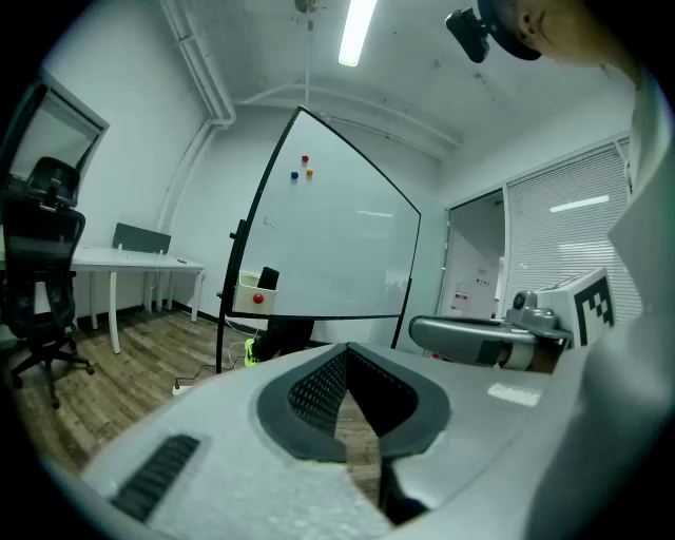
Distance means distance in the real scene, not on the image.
<question>How far would I have to move to get from pixel (434, 225) to pixel (457, 240) in a straight line? No need to be exact.</question>
<answer>Approximately 0.5 metres.</answer>
<question>The box at (250, 295) is how far from the camera? No need to be exact.</question>
<answer>Approximately 0.4 metres.</answer>
<question>Please tell me the depth of pixel (217, 140) as seen from the camera. No need to be exact.</question>
<answer>Approximately 1.6 metres.</answer>
